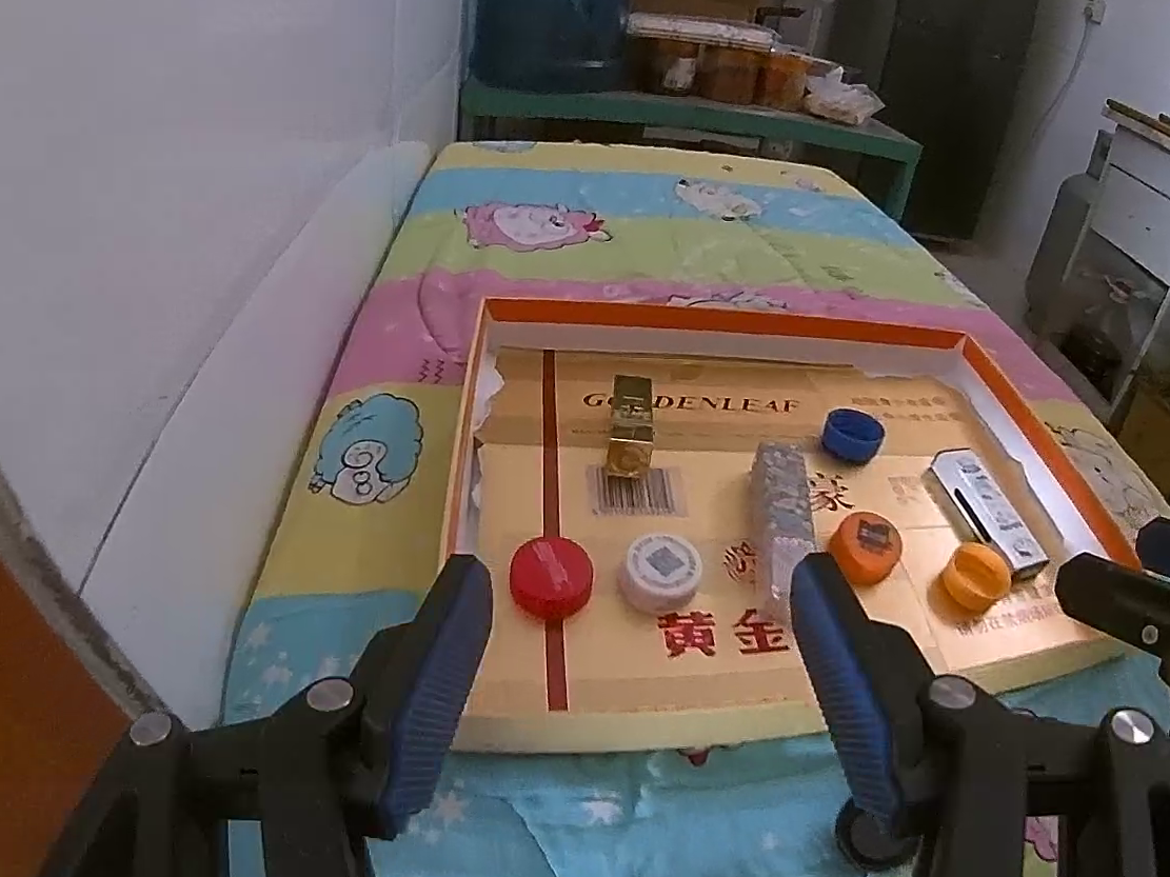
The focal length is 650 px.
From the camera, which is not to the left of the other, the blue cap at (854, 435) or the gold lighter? the blue cap
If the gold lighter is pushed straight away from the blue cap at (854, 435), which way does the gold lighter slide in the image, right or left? left
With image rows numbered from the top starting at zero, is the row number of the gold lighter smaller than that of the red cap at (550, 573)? yes
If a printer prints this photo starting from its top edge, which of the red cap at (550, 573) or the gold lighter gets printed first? the gold lighter
